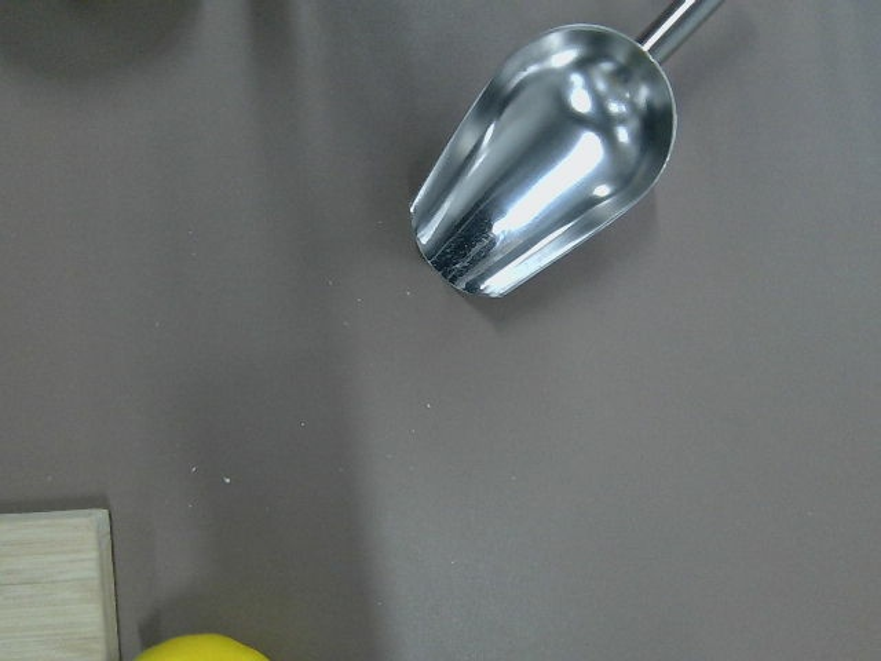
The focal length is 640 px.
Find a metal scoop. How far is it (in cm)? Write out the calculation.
Position in the image: (565, 141)
Opposite edges: (497, 74), (648, 189)
Apparent span = √((648 - 497)² + (189 - 74)²) = 190 px
Actual span ≈ 9.7 cm
Distance from the camera = focal length · actual span / apparent span = 640 · 9.7 / 190 = 32.7 cm
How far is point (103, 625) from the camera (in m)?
0.336
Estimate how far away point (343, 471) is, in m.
0.353
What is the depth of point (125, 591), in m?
0.352
